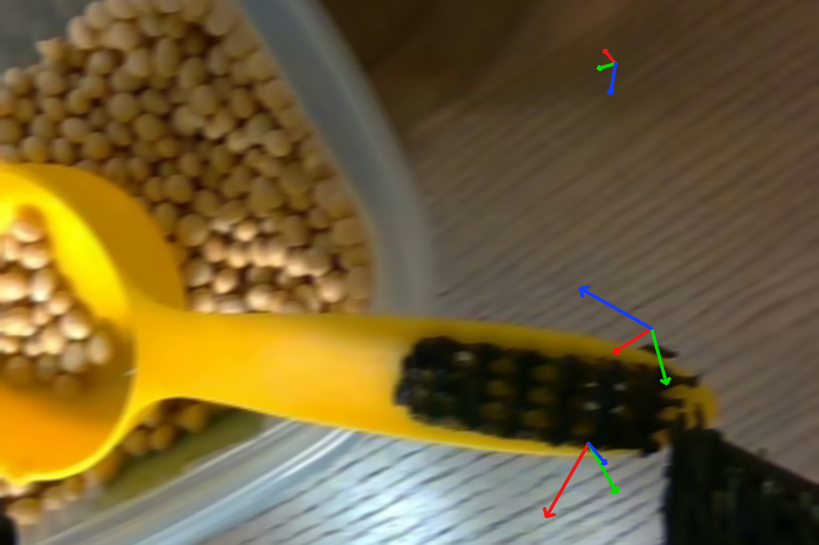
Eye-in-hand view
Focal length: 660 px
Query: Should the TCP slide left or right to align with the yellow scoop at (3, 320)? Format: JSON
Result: {"answer": "left"}
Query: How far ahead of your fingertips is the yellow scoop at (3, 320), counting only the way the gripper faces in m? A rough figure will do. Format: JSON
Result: {"answer_m": 0.07}
